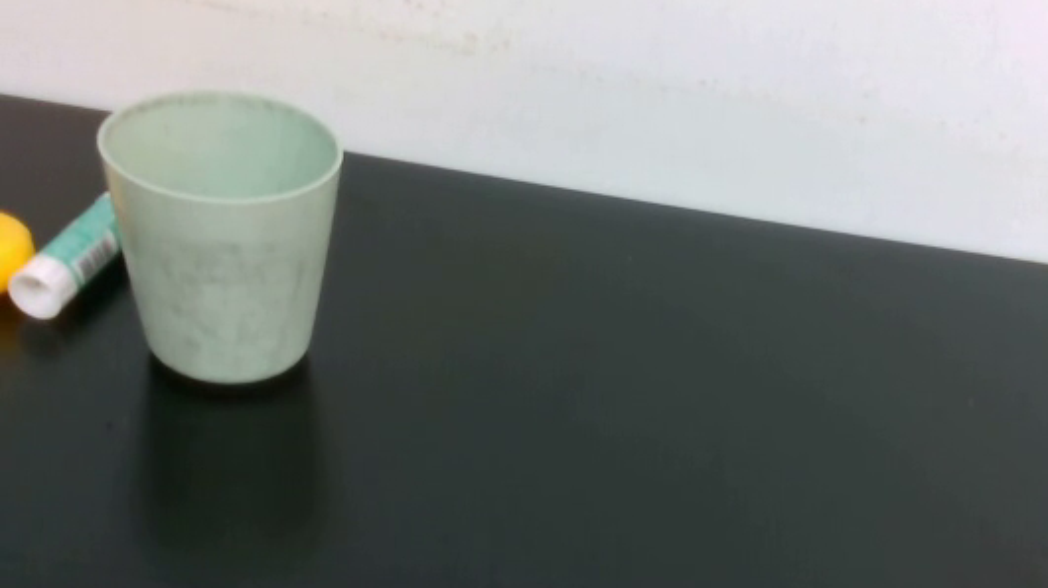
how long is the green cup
11 centimeters

